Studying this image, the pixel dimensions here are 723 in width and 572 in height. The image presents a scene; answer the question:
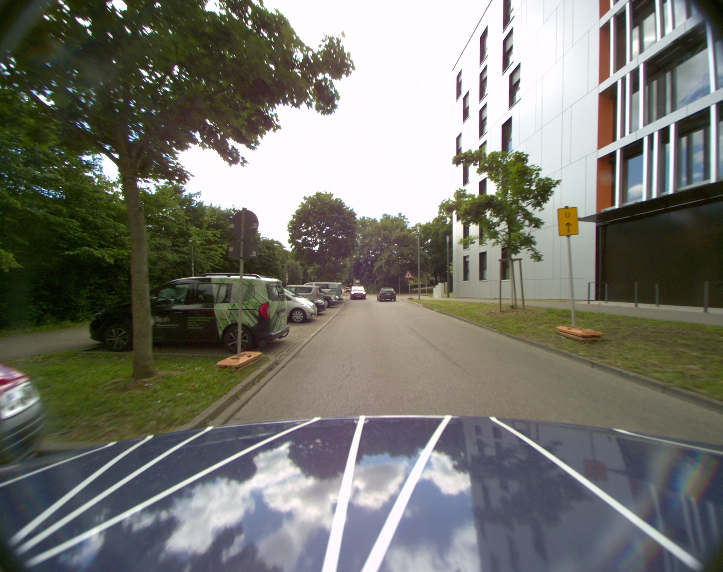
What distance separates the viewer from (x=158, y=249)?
45.5 ft

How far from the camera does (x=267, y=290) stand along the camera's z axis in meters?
6.11

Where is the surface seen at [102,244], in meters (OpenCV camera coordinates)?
(-10.79, -1.82, 10.52)

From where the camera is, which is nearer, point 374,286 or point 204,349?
point 204,349

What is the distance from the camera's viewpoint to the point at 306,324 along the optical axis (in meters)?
11.3

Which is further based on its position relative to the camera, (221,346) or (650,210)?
(650,210)

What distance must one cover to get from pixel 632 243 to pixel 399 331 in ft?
33.0

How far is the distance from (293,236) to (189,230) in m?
12.5

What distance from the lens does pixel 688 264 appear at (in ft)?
27.6

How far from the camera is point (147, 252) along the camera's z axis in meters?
11.7

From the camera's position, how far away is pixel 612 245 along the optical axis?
35.0ft

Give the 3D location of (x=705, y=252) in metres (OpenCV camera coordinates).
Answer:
(10.83, -1.15, 8.02)

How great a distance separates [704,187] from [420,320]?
912cm

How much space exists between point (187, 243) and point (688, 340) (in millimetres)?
20544

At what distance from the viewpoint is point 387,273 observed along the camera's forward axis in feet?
169

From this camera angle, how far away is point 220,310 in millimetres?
5755

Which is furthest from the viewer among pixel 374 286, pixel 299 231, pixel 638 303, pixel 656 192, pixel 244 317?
pixel 374 286

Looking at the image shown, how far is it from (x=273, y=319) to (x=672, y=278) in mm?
13220

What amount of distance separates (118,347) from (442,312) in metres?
11.9

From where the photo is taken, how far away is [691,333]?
16.6 feet

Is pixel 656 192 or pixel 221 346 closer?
pixel 221 346

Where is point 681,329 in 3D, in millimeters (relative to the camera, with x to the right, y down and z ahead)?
(6744, 851, 5374)

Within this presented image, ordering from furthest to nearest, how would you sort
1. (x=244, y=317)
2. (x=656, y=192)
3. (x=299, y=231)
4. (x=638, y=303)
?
(x=299, y=231), (x=656, y=192), (x=638, y=303), (x=244, y=317)
